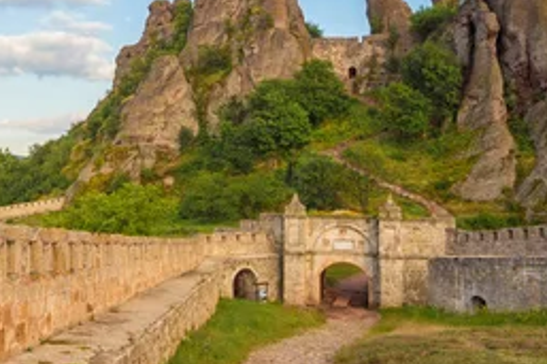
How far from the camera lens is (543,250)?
32.8 meters

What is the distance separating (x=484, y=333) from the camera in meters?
19.8

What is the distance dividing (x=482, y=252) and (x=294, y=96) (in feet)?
115

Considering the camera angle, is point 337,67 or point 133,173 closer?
point 133,173

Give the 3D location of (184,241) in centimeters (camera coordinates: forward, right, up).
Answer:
(3090, -376, -249)

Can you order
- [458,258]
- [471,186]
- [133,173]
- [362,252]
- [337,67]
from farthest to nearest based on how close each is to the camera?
[337,67], [133,173], [471,186], [362,252], [458,258]

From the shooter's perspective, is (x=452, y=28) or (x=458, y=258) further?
(x=452, y=28)

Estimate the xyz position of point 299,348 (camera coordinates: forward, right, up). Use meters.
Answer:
(23.42, 0.69, -5.04)

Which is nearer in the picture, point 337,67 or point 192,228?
point 192,228

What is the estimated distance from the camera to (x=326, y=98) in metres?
72.3

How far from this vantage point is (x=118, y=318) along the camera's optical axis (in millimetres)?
12566

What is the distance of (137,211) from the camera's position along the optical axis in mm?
39476

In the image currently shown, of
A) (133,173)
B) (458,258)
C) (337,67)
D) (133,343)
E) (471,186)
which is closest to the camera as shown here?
(133,343)

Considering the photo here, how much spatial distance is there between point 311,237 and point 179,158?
29.1 m

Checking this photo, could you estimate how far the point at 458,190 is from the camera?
55.3m

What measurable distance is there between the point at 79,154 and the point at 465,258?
51.4m

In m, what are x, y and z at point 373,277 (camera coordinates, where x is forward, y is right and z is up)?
(42.14, 5.22, -5.13)

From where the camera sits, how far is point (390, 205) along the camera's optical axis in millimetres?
42415

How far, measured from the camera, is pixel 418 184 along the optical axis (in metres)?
57.9

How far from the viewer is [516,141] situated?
57522 mm

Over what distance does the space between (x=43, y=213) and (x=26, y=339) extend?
5359 centimetres

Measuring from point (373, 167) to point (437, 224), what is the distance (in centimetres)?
1870

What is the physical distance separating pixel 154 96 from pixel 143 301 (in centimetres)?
5671
